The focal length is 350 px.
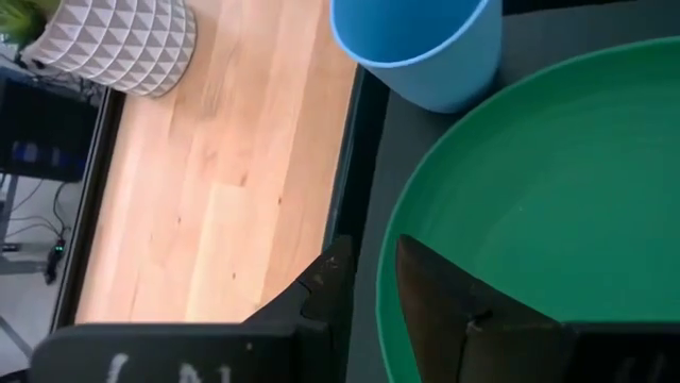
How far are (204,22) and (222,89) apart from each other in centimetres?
9.8

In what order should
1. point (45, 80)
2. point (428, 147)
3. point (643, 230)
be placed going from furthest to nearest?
point (45, 80)
point (428, 147)
point (643, 230)

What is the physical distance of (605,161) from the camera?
0.625 ft

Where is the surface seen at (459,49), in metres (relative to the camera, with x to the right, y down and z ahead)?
(0.051, -0.063, 0.150)

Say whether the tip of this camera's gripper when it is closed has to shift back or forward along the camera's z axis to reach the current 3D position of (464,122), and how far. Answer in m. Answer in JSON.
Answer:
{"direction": "forward", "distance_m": 0.088}

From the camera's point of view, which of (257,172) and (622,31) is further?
(257,172)

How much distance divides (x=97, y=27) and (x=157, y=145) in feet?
0.432

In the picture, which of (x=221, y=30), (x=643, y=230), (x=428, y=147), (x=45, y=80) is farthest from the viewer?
(x=45, y=80)

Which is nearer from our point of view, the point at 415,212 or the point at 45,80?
the point at 415,212

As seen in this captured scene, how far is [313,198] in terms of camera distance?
0.932ft

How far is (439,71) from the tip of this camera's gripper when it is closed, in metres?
0.099

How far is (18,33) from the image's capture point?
308 millimetres

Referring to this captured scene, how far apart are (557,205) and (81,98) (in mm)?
2424

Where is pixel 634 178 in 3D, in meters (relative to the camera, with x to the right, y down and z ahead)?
(0.157, -0.009, 0.183)

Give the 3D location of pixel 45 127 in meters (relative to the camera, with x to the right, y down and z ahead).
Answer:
(-1.570, -0.355, 1.795)

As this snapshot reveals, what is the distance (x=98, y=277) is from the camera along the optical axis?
424 millimetres

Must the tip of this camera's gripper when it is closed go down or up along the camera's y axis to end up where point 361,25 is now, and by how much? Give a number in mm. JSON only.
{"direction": "up", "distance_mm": 110}

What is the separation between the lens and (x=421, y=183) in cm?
21.0

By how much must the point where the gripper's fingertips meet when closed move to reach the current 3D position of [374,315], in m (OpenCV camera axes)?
(0.013, 0.067, 0.134)

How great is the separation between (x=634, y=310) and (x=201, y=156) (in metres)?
0.365

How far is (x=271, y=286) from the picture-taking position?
0.958 ft

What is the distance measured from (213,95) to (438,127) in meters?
0.249

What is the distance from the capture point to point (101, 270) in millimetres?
422

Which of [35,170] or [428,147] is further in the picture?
[35,170]

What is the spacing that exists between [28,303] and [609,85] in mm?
3082

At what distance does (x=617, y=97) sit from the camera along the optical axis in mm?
183

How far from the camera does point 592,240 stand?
0.614 ft
